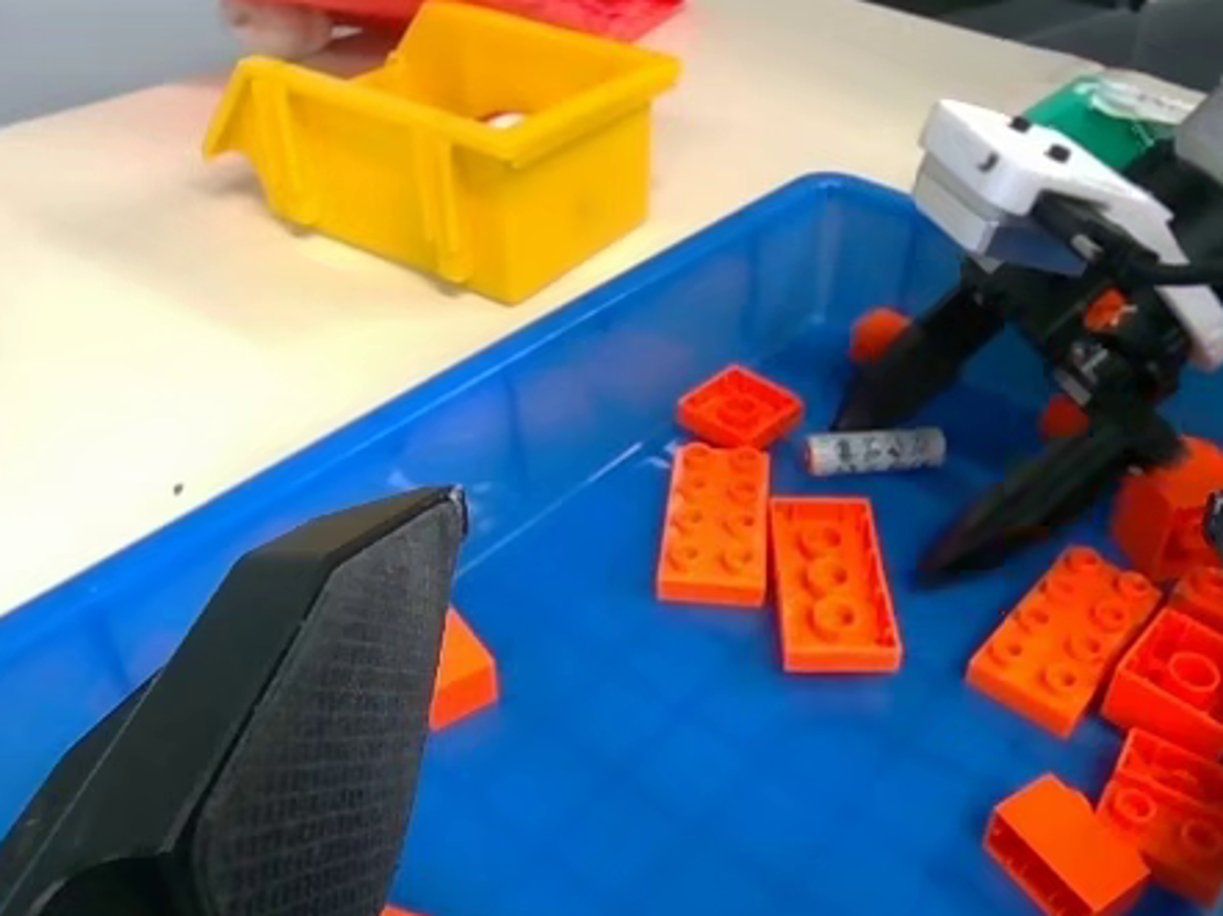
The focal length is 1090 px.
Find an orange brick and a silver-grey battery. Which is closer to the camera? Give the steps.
Orange brick: at (1044, 665), depth ≈ 28.7 cm
Silver-grey battery: at (900, 449), depth ≈ 35.8 cm
Comparison: 28.7 < 35.8
Closer: orange brick
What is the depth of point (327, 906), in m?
0.070
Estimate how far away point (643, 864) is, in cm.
24.4
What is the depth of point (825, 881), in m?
0.243
